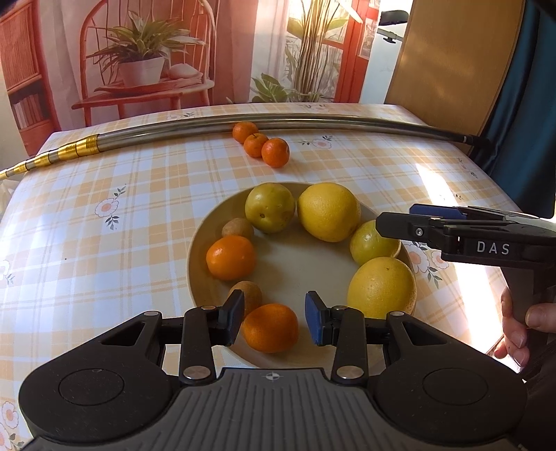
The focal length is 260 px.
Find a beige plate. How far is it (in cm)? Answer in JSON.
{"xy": [296, 263], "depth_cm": 22.8}
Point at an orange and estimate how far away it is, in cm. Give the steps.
Pixel: (232, 257)
Endpoints: (206, 262), (255, 252)
Span in the image = sqrt((255 - 206)**2 + (262 - 252)**2) = 50 px
Actual span ~ 3.9 cm
Depth = focal length * actual span / span in the image = 260 * 3.9 / 50 = 20.3 cm
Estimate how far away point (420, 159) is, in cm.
40.6
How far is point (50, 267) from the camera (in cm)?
19.4
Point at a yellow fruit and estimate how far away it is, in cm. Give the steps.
Pixel: (329, 212)
Endpoints: (306, 189), (351, 233)
Span in the image = sqrt((351 - 306)**2 + (233 - 189)**2) = 63 px
Actual span ~ 5.7 cm
Depth = focal length * actual span / span in the image = 260 * 5.7 / 63 = 23.5 cm
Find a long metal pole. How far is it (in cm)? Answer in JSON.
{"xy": [141, 135], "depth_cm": 33.4}
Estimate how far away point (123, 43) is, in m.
0.488
